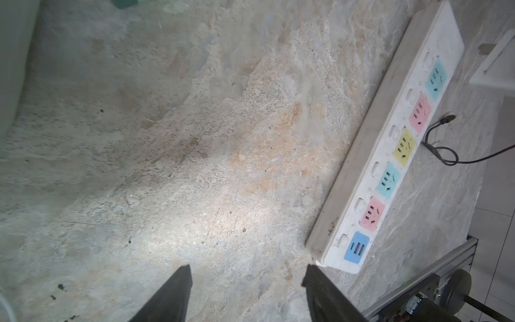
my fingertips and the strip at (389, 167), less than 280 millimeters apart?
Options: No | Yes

Yes

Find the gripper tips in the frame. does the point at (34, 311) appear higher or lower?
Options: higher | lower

lower

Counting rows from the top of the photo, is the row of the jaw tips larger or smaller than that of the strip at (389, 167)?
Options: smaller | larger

larger

